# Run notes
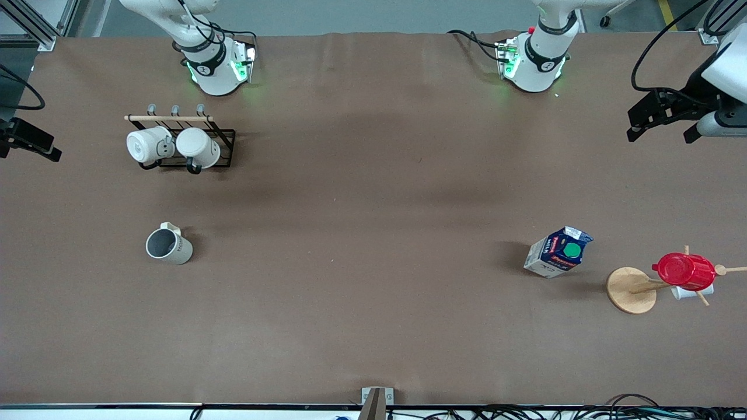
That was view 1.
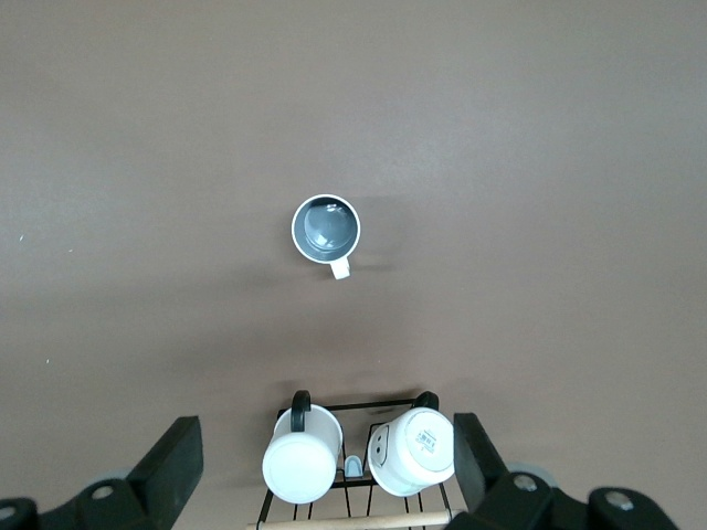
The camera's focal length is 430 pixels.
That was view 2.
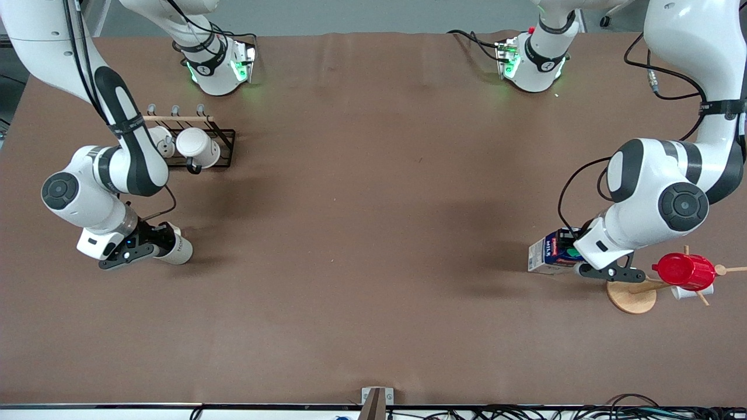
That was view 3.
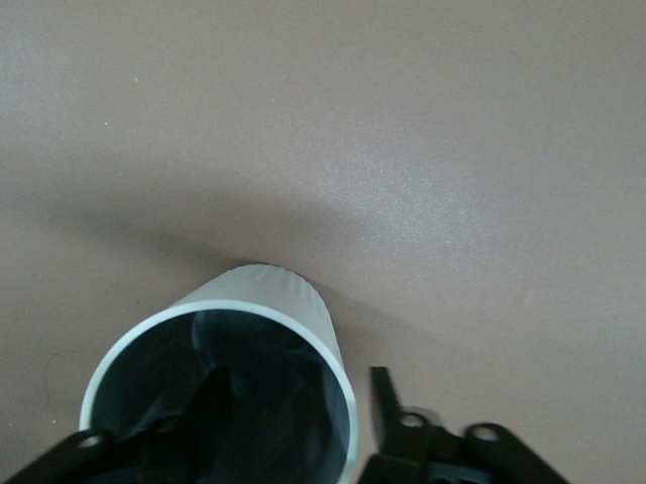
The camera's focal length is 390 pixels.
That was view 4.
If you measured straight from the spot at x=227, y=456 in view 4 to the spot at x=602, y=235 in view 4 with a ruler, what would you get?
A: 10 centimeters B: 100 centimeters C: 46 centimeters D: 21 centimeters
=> D
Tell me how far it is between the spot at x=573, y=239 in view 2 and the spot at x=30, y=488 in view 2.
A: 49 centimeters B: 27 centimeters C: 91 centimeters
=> C
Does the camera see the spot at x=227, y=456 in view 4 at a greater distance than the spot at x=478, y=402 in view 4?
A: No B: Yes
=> A
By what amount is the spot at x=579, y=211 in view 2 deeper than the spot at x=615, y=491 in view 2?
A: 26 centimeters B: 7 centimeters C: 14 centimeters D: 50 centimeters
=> D
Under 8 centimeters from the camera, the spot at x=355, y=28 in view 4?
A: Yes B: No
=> B
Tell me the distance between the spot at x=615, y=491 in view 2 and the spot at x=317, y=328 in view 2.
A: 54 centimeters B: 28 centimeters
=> A
